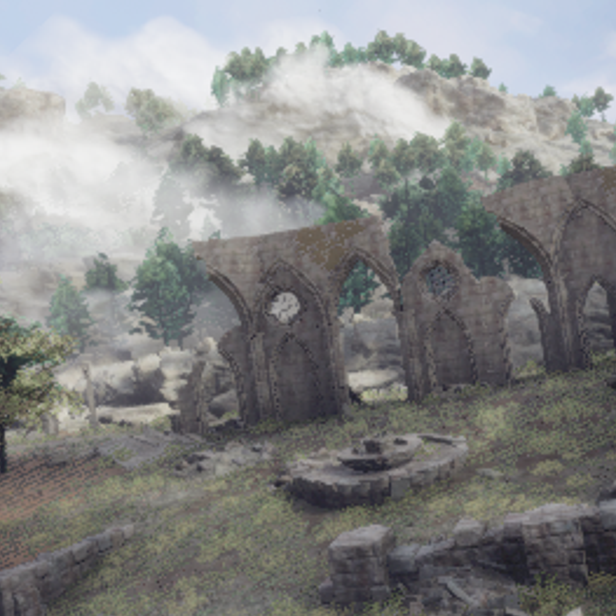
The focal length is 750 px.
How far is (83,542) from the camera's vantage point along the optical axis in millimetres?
25042

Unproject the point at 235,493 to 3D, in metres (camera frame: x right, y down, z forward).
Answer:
(-2.43, 6.92, 28.69)

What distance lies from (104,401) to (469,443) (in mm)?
40301

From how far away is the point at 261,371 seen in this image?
39511mm

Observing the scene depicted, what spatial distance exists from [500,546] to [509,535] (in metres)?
0.36

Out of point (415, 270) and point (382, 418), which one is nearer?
point (382, 418)

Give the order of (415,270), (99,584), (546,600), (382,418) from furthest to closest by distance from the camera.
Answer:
(415,270)
(382,418)
(99,584)
(546,600)

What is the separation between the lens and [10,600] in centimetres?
2109

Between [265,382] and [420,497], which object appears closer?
[420,497]

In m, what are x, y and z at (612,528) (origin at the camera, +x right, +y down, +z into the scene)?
(6.86, 5.00, 15.77)

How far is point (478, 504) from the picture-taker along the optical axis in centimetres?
2155

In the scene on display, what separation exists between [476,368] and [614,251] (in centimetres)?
912

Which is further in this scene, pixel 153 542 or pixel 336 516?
pixel 153 542

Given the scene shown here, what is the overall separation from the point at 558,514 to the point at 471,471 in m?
8.37

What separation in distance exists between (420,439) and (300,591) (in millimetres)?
8850

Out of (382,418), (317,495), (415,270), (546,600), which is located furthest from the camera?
(415,270)

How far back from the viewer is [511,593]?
1594 cm

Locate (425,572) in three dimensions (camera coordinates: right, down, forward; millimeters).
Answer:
(2823, 6255, 17277)

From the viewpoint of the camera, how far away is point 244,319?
39.8 m

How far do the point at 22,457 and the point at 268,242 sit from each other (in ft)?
52.7

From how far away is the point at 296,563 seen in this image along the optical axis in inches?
834

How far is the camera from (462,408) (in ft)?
107

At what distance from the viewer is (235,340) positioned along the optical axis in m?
39.9
